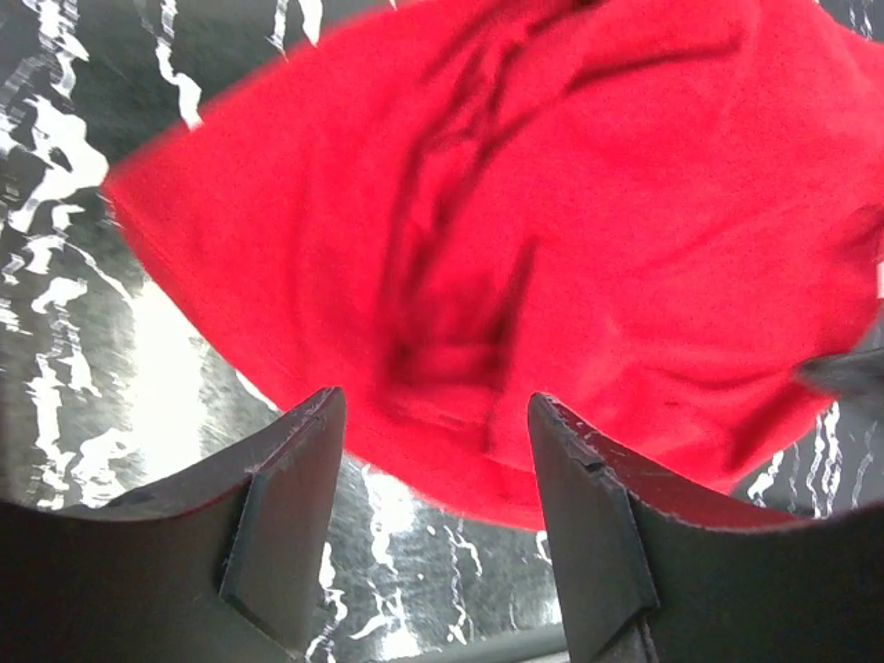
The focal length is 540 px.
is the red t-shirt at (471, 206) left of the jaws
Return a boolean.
False
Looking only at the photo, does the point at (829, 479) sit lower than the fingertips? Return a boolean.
True.
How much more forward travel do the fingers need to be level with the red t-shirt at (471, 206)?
15.3 centimetres.
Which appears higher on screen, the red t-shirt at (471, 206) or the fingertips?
The red t-shirt at (471, 206).
